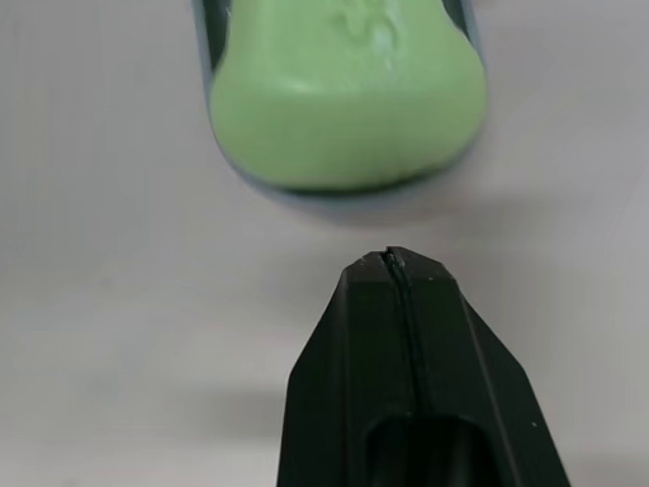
which one is more distant the spot at [531, 422] or the spot at [379, 95] The spot at [379, 95].
How far is the spot at [279, 66] from me, looking through this camera? 0.09 m.
Checking: how far is the spot at [321, 237] from my camera right now? 0.11 m.
In terms of depth, which comes first from the camera: the spot at [290, 157] or the spot at [380, 358]? The spot at [380, 358].
What's the camera's distance to the spot at [214, 114]? 0.09 m.
